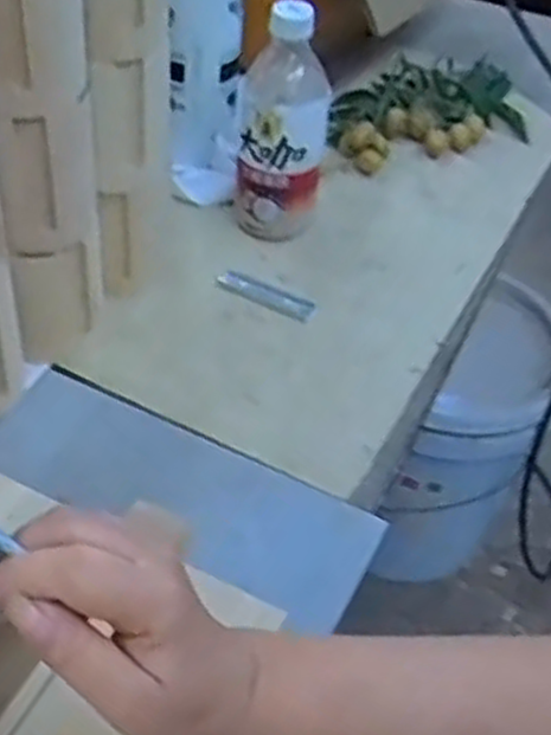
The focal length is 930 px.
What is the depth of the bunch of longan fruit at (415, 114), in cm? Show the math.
Endpoints: (327, 126), (510, 88)
Physical span ≈ 17.8 cm
Apparent span = √((510 − 327)² + (126 − 88)²) = 187 px
Distance = focal length × physical span / apparent span = 930 × 17.8 / 187 = 88.5 cm
